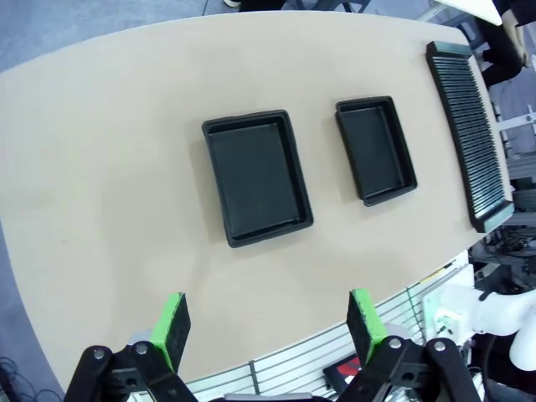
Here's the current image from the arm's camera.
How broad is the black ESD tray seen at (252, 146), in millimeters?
Best guess: 130 millimeters.
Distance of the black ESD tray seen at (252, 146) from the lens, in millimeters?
475 millimeters from the camera.
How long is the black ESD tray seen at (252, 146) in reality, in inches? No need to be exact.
Estimated 7 inches.
